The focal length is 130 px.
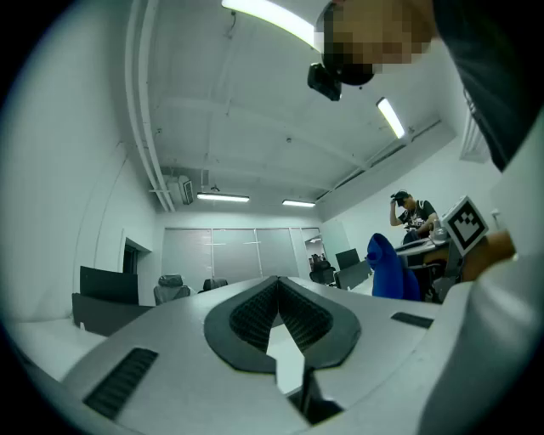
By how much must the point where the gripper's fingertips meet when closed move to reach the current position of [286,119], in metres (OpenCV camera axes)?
(0.205, -1.731, 1.825)

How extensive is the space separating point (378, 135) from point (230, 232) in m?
4.401

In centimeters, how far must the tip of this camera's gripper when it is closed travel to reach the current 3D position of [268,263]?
341.8

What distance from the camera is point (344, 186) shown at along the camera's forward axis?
4.137 meters

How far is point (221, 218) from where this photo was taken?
10.636 ft

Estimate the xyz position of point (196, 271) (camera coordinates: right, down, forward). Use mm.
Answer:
(-1747, 1271, 2481)

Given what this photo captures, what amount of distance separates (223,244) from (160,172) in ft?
6.766

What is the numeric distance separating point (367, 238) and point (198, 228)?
4.689m

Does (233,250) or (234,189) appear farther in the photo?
(234,189)

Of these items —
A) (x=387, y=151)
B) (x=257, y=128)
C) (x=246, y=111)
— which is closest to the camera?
(x=246, y=111)

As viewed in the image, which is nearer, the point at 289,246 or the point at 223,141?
the point at 223,141

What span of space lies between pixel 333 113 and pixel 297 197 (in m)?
3.116

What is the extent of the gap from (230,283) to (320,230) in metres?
3.605

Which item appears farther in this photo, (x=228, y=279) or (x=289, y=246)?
(x=289, y=246)

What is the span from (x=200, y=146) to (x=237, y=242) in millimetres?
2375

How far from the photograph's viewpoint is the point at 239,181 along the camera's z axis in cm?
347.7

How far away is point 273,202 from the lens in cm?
421.2

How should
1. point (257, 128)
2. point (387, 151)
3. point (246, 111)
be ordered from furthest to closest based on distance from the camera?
point (387, 151)
point (257, 128)
point (246, 111)

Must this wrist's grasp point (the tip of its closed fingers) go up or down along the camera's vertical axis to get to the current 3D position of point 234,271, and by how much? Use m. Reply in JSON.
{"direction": "down", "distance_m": 1.303}

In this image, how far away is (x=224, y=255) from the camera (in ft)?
9.537

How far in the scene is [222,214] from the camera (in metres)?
3.299

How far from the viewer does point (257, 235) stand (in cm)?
349.8

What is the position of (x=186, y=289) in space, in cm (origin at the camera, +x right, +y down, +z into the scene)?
(-113.9, 96.4, 132.8)

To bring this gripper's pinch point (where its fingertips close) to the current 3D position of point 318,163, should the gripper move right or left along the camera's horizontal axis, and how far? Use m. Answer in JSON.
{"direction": "right", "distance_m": 1.163}

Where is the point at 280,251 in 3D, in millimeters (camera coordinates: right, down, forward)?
(179, 1066, 3598)

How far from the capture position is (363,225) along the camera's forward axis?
347.7cm

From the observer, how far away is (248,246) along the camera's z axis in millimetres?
3255
